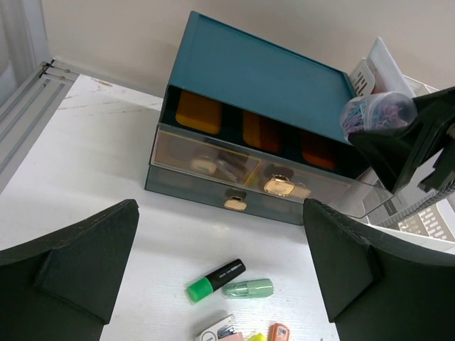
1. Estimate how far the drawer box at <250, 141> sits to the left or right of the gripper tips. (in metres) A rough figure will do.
0.04 m to the right
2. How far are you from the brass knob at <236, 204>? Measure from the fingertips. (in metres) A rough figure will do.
0.35 m
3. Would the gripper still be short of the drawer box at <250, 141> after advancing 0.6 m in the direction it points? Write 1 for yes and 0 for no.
0
